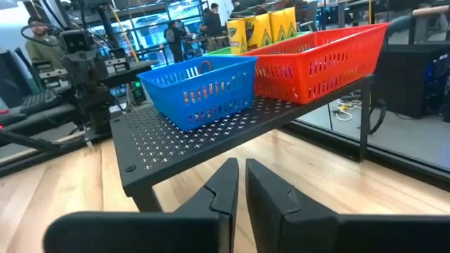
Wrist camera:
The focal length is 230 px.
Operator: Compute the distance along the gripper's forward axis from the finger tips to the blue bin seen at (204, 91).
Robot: 13.3 centimetres
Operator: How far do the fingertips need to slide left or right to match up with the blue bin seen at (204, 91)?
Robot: 3.0 centimetres to the left
